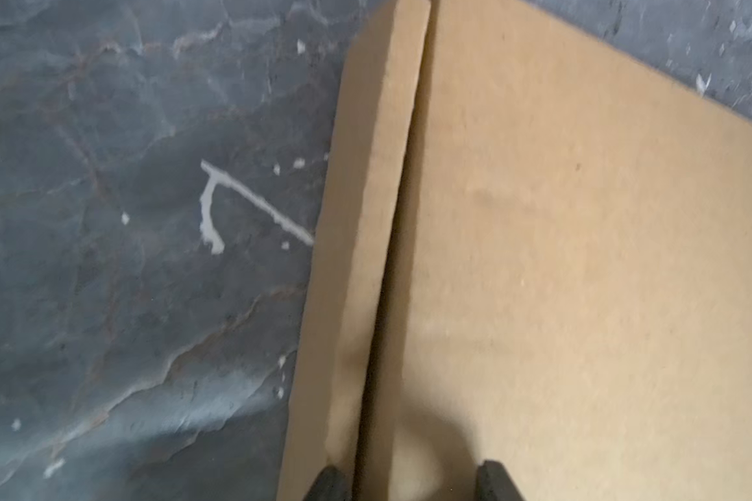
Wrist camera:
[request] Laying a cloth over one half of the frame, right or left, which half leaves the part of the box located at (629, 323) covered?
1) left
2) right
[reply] 2
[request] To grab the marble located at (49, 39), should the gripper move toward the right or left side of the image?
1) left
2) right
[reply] 1
